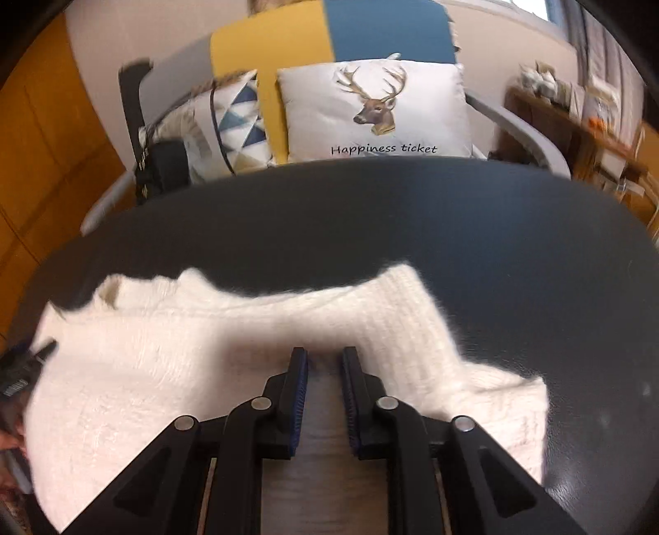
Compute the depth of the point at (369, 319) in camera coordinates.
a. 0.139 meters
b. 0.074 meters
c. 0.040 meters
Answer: a. 0.139 meters
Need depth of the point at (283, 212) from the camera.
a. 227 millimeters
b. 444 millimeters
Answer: a. 227 millimeters
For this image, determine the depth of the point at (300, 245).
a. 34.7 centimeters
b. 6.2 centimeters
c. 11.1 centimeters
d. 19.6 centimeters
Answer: d. 19.6 centimeters
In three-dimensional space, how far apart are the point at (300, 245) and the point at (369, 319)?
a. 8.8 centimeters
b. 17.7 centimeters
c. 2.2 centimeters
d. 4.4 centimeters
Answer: a. 8.8 centimeters
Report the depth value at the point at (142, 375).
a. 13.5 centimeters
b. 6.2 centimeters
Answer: a. 13.5 centimeters
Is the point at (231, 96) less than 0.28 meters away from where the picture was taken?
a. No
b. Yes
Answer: a. No
